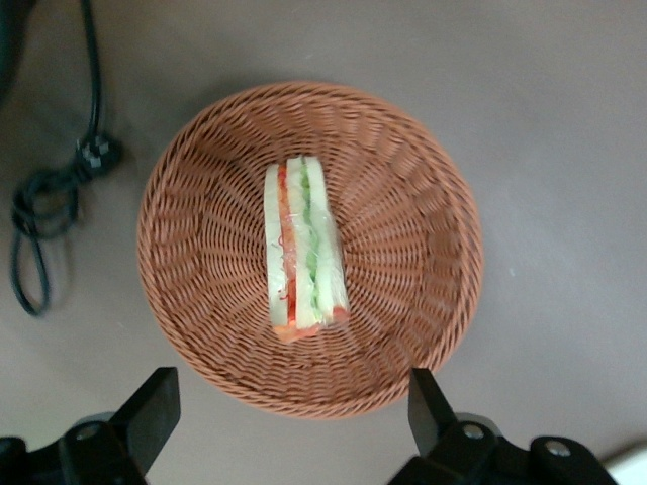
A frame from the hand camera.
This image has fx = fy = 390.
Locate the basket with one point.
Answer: <413, 202>
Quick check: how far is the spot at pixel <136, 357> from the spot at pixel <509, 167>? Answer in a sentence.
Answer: The vector from the spot at pixel <136, 357> to the spot at pixel <509, 167> has a length of 42.9 centimeters.
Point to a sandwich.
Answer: <303, 248>
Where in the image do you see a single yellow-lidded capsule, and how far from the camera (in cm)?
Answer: This image doesn't seem to have a single yellow-lidded capsule in it.
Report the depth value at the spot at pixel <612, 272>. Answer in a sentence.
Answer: The range from the camera to the spot at pixel <612, 272> is 35.2 centimeters.
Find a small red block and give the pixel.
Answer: The camera can't see the small red block from here.
